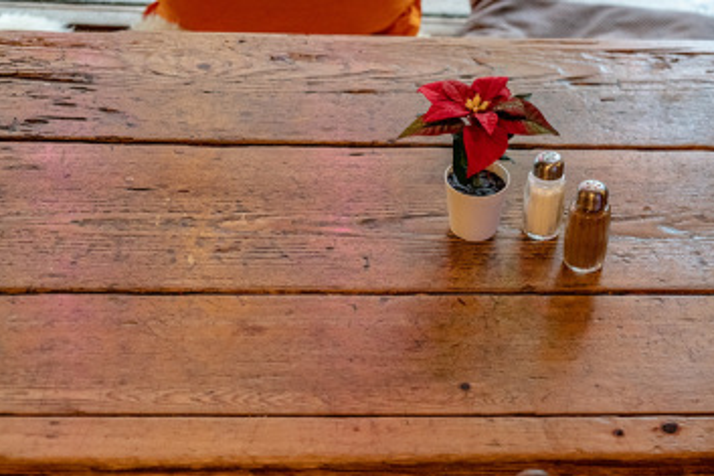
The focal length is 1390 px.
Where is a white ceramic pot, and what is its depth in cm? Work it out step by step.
Position in the image: (476, 209)
Edges: (458, 235), (502, 167)
Size in pixels = √((502 − 458)² + (235 − 167)²) = 81 px
Actual size ≈ 8.0 cm
Distance from the camera = focal length × actual size / size in pixels = 1390 × 8.0 / 81 = 137.3 cm
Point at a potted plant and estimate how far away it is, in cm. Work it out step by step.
Position in the image: (476, 146)
Edges: (474, 240), (478, 80)
Size in pixels = √((478 − 474)² + (240 − 80)²) = 160 px
Actual size ≈ 14.9 cm
Distance from the camera = focal length × actual size / size in pixels = 1390 × 14.9 / 160 = 129.4 cm
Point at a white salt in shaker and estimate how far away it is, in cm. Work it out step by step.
Position in the image: (545, 197)
Edges: (541, 238), (551, 152)
Size in pixels = √((551 − 541)² + (238 − 152)²) = 87 px
Actual size ≈ 8.3 cm
Distance from the camera = focal length × actual size / size in pixels = 1390 × 8.3 / 87 = 132.6 cm
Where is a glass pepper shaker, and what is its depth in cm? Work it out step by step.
Position in the image: (587, 227)
Edges: (581, 272), (595, 181)
Size in pixels = √((595 − 581)² + (272 − 181)²) = 92 px
Actual size ≈ 8.7 cm
Distance from the camera = focal length × actual size / size in pixels = 1390 × 8.7 / 92 = 131.4 cm
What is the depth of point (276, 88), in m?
1.561
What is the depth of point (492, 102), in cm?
129.7
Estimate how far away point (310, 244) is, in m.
1.359
